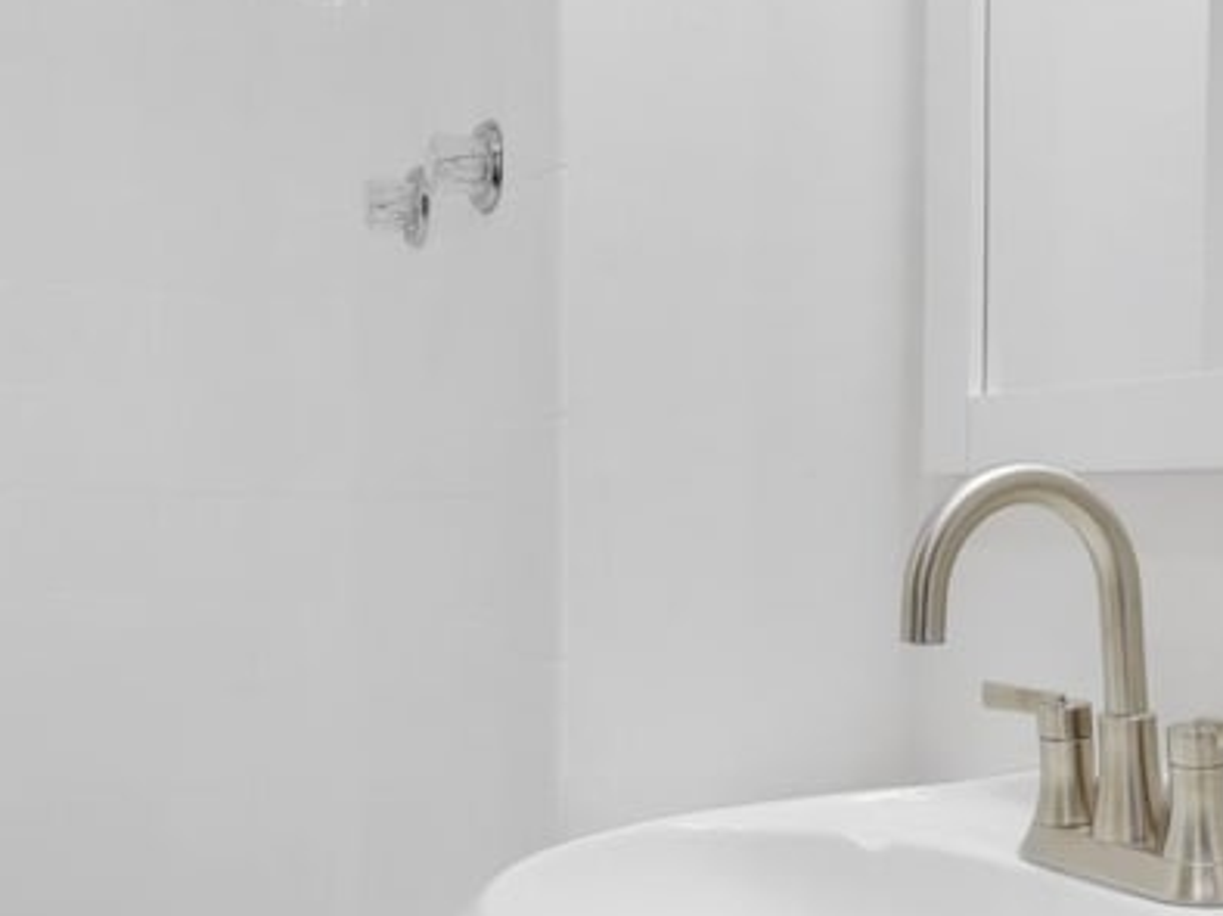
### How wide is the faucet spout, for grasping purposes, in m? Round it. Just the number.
0.11

